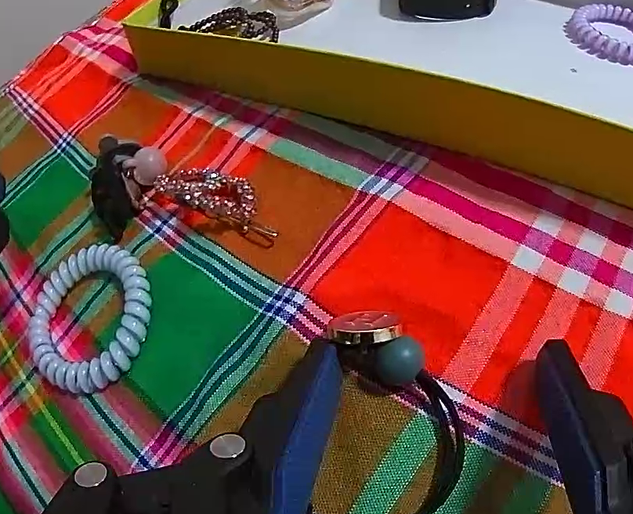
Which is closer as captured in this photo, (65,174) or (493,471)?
(493,471)

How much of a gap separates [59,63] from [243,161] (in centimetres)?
20.2

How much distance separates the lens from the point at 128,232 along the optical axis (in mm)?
176

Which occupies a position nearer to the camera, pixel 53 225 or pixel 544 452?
pixel 544 452

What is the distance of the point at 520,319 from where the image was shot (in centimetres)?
12.4

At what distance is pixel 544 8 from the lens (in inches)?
8.44

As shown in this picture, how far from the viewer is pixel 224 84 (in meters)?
0.21

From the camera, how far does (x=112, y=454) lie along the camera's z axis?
0.414 feet

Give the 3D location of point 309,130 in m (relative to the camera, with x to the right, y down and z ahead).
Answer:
(-0.004, -0.049, 0.186)

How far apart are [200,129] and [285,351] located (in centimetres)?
11.3

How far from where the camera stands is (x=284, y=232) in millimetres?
159

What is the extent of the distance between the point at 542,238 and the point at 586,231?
1.6cm

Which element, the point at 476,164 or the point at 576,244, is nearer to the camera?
the point at 576,244

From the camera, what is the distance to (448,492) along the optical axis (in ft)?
0.34

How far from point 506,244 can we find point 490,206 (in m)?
0.02

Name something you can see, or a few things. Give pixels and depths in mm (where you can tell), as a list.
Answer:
- pale blue coil tie [88, 321]
- teal bead [403, 360]: 115 mm
- yellow-green box [439, 101]: 149 mm
- rhinestone barrette [211, 191]: 171 mm

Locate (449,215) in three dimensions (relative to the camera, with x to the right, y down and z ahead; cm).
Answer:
(4.2, -1.3, 14.9)

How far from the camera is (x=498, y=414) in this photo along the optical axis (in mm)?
111
